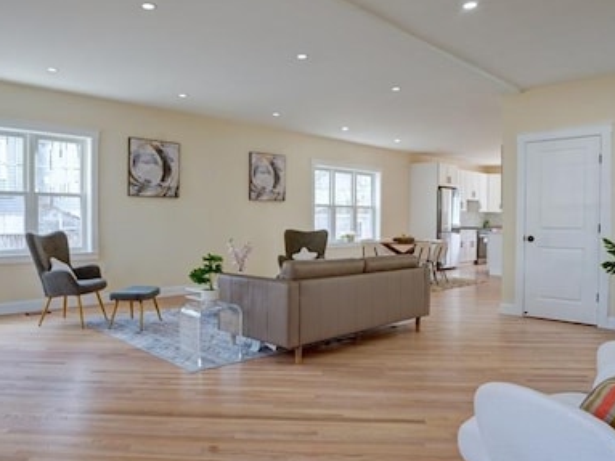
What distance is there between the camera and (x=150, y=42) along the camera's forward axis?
4232mm

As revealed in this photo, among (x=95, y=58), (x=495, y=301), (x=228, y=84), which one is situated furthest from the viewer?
(x=495, y=301)

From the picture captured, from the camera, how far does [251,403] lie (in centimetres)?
299

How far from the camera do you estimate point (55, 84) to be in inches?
218

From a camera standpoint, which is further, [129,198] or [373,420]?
[129,198]

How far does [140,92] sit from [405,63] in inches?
125

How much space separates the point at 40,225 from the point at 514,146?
5850 millimetres

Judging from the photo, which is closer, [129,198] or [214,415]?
[214,415]

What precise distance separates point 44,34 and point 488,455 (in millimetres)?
4354

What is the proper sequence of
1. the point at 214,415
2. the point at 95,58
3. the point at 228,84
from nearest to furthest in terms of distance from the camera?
the point at 214,415 → the point at 95,58 → the point at 228,84

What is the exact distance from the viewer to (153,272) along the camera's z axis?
6.82 m

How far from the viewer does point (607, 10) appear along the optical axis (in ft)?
12.4

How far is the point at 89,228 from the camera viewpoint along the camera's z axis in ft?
20.3

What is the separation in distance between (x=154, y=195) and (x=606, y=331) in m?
5.64

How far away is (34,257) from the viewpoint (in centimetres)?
492

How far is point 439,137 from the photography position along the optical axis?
9.16 meters

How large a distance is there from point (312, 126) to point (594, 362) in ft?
17.6

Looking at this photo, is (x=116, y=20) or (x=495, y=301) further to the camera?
(x=495, y=301)

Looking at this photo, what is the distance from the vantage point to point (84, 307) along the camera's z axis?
233 inches

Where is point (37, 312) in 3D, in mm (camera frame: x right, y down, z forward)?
(-3224, 976, 5620)

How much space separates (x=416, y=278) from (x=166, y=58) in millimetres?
3288

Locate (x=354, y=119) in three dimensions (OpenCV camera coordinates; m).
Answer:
(0.69, -1.70, 7.67)

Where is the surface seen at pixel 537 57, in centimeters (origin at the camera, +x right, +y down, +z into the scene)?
(214, -163, 482)
